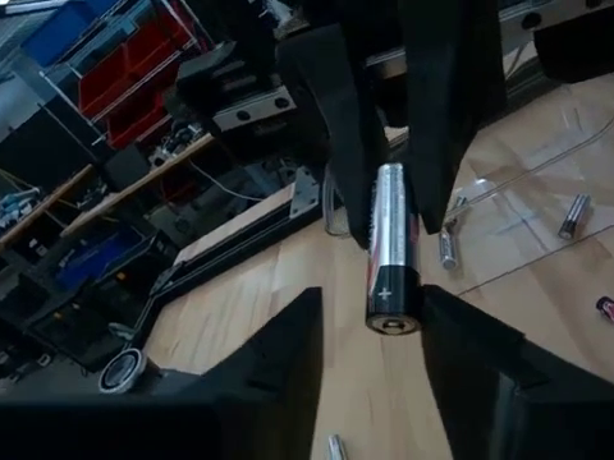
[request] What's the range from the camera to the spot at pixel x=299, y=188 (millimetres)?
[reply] Close to 656 mm.
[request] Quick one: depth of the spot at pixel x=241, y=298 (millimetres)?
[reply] 561 mm from the camera.
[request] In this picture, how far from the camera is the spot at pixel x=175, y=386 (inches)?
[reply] Its depth is about 17.3 in.
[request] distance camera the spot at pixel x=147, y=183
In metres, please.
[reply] Roughly 2.749 m from the viewpoint.
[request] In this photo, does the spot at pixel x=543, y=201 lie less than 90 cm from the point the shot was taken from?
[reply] Yes
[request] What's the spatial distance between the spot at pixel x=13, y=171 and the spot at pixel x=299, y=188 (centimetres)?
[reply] It comes to 429.6 cm.
